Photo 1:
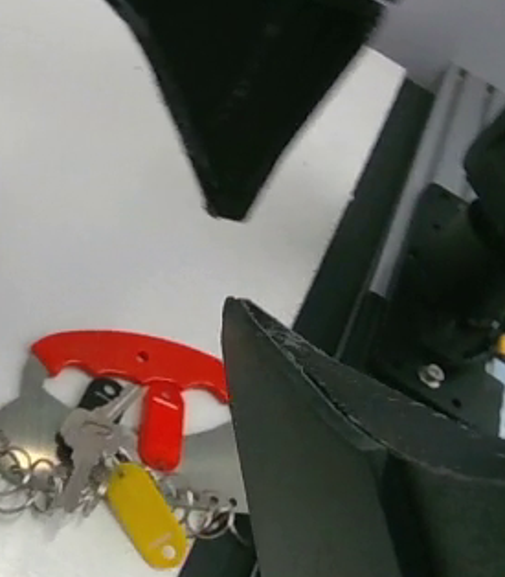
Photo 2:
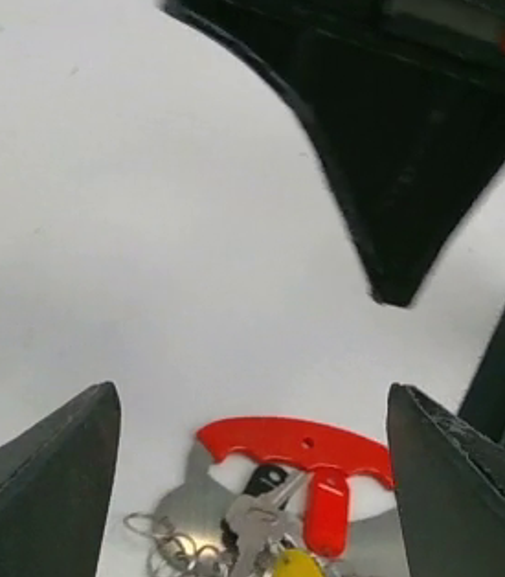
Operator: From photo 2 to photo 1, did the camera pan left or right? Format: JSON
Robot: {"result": "right"}
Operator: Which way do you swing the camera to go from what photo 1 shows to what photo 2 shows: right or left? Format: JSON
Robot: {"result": "left"}
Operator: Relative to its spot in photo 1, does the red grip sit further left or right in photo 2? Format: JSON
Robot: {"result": "right"}
